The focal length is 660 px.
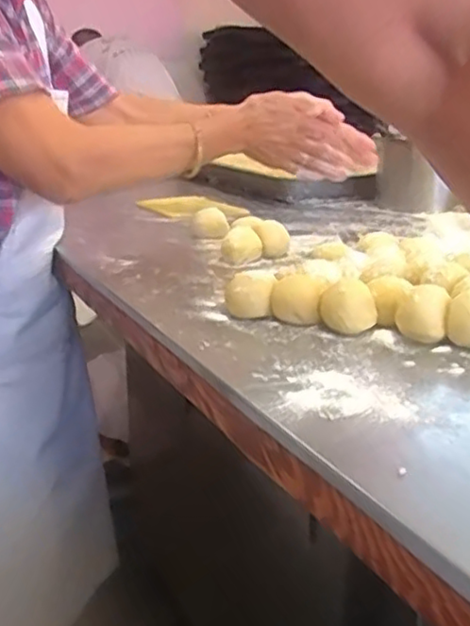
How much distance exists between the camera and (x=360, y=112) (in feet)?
3.07

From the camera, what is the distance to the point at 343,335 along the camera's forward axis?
1.553 ft

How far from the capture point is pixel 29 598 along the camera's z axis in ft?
2.69

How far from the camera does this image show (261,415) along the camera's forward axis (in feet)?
1.18

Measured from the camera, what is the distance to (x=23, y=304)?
73.9cm

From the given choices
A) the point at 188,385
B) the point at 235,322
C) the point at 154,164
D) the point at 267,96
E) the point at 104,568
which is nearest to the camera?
the point at 188,385

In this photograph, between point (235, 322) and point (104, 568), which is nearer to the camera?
point (235, 322)

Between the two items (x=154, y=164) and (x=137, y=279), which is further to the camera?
(x=154, y=164)

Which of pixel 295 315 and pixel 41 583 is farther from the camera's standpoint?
pixel 41 583

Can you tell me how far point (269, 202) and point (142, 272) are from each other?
0.43 m

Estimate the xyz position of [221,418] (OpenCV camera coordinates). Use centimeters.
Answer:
(-0.9, 6.6, 41.2)

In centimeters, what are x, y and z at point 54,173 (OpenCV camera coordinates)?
(-18.1, -14.0, 65.4)

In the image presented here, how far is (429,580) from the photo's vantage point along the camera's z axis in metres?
0.26

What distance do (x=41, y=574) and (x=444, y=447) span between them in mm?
677

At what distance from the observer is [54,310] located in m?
0.79

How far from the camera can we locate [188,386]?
455 millimetres

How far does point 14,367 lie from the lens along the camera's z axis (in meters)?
0.75

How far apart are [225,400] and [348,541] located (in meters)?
0.12

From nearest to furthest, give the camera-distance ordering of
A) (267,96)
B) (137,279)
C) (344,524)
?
(344,524), (137,279), (267,96)

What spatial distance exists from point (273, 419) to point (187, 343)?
12.8 centimetres

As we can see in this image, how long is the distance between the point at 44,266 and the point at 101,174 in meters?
0.14

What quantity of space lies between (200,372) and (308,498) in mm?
127

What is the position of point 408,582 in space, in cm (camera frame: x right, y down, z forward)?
(7.0, 10.9, 27.1)
